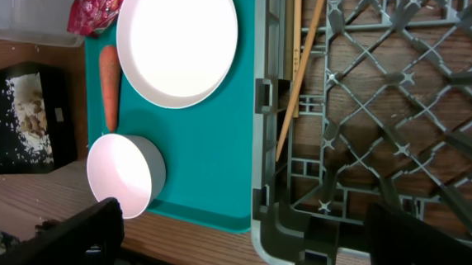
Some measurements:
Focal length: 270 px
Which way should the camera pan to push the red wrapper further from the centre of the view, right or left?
Right.

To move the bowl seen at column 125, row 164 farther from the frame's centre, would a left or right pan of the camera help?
Right.

